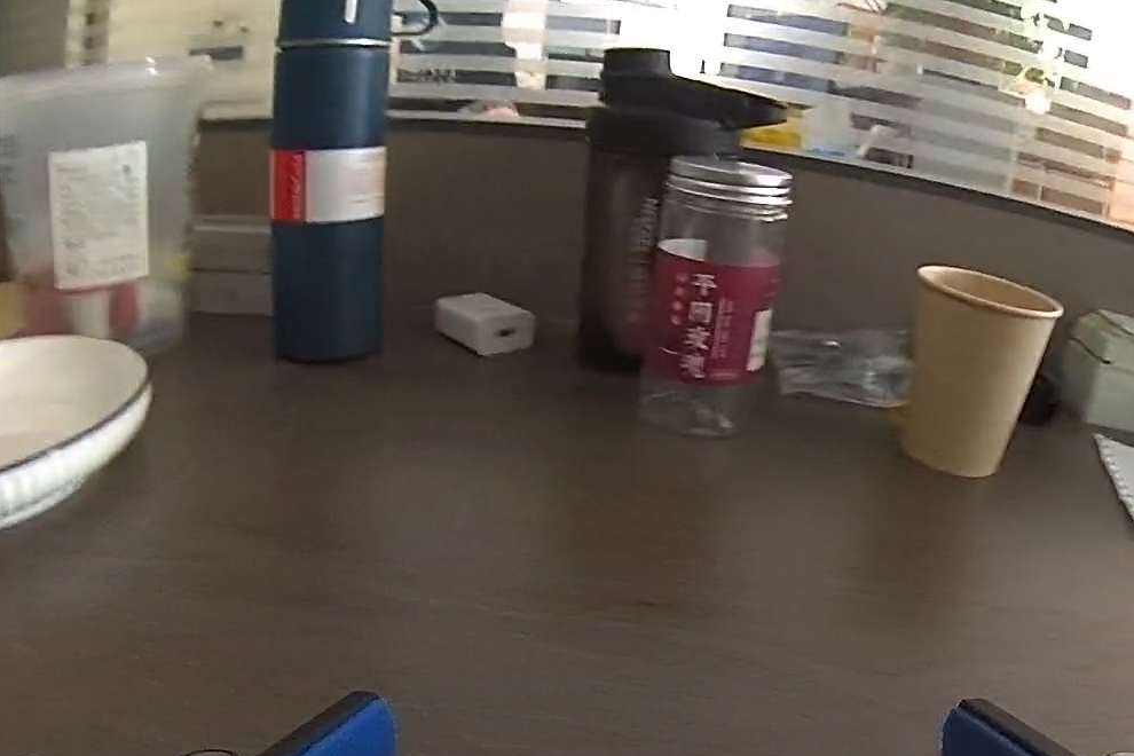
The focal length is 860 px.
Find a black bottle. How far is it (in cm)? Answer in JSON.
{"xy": [638, 202], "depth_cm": 43.8}
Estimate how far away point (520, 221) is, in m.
0.54
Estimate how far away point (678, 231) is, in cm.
38.7
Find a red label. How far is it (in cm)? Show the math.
Pixel: (713, 299)
Opposite edges: (646, 311), (768, 329)
Apparent size = √((768 − 646)² + (329 − 311)²) = 123 px
True size ≈ 6.0 cm
Depth = focal length × true size ÷ apparent size = 860 × 6.0 ÷ 123 = 42.0 cm
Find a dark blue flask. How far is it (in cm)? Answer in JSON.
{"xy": [331, 162], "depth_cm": 40.5}
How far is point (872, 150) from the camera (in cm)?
52.3
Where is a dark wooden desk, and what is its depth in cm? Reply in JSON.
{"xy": [678, 568], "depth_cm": 31.8}
